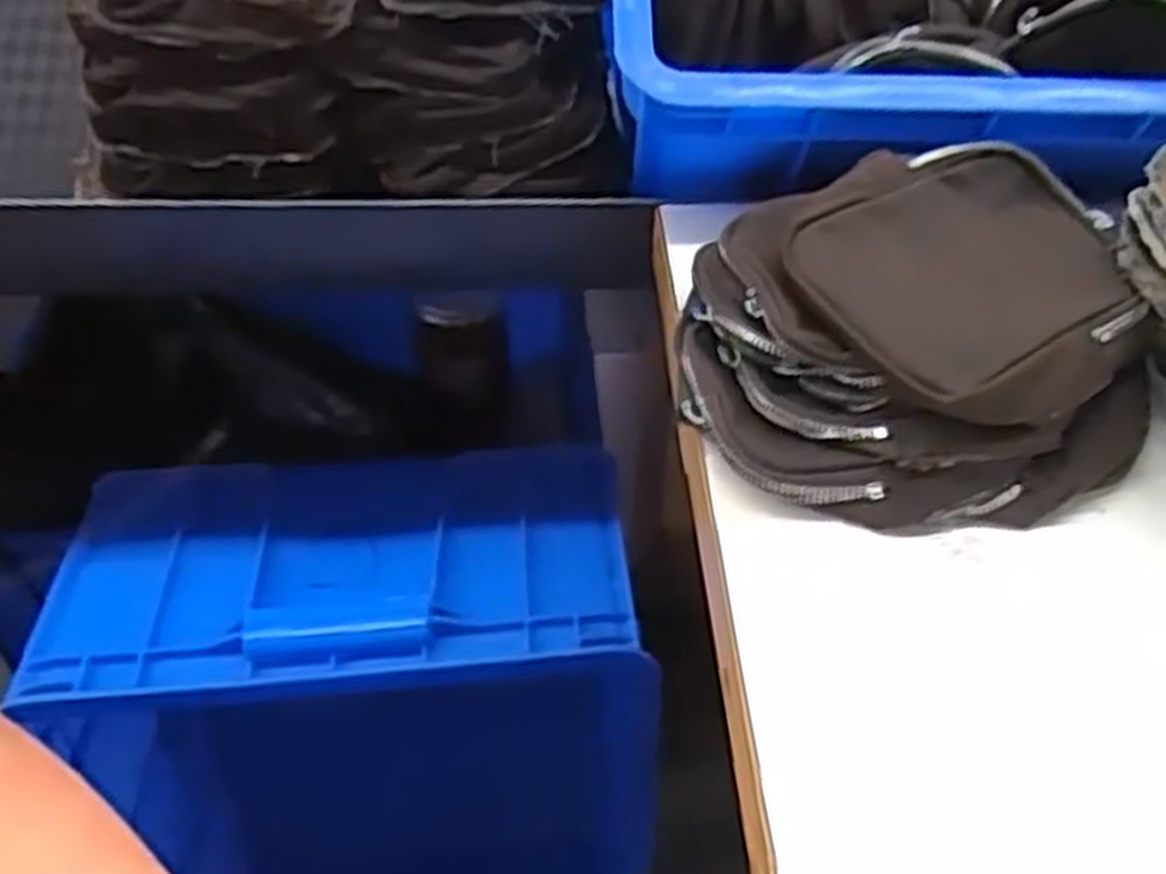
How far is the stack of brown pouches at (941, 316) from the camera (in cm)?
46.8
